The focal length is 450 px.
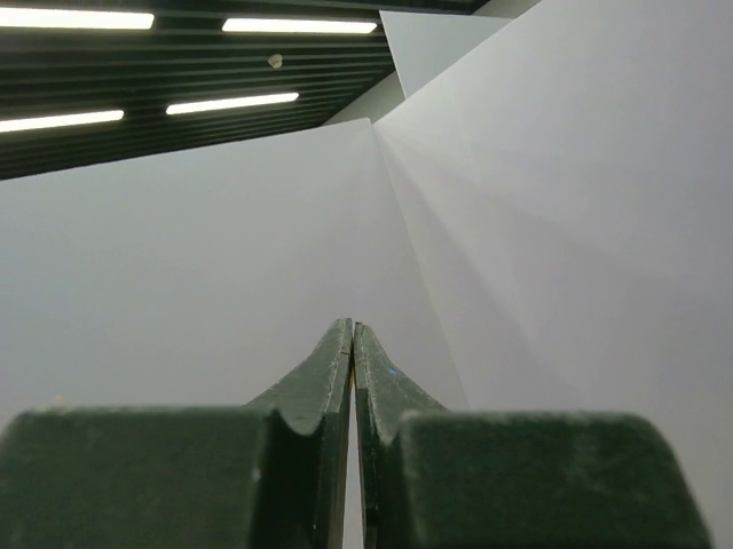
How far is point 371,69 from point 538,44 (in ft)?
14.26

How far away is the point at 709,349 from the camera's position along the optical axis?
58.1cm

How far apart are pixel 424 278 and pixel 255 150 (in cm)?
43.6

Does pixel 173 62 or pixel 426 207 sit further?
pixel 173 62

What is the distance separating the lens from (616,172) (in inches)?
23.01

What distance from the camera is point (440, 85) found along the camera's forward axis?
29.55 inches

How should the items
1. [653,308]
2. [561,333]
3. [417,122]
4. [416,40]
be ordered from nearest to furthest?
[653,308] → [561,333] → [417,122] → [416,40]

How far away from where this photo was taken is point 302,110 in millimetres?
4841

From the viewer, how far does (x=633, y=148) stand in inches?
21.96

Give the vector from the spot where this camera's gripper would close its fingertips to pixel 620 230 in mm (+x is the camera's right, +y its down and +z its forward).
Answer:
(360, -84, 459)

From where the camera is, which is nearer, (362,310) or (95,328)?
(95,328)

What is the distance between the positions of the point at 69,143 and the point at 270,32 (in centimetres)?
174.8

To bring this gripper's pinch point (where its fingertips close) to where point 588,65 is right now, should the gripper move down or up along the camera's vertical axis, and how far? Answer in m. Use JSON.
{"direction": "up", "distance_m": 0.289}

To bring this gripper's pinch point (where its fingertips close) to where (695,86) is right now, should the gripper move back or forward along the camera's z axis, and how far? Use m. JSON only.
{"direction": "forward", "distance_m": 0.342}

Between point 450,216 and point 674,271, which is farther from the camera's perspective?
point 450,216

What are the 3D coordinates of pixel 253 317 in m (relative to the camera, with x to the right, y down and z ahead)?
(-0.172, 0.064, 0.747)

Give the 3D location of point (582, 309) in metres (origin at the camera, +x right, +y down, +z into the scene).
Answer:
(0.351, 0.048, 0.696)

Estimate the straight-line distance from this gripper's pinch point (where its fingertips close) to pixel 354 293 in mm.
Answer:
718

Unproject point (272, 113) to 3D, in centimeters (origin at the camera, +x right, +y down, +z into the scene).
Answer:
(-86.8, -167.6, 455.0)

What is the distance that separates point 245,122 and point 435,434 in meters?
4.89

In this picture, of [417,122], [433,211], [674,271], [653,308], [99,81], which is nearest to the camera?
[674,271]

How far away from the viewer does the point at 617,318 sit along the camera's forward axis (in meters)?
0.66

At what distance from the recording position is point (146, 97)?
3.20 metres

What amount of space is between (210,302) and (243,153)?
26.5 cm

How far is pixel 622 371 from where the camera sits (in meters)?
0.68

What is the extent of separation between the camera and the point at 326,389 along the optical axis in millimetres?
87

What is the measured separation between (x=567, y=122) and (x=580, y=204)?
0.375 feet
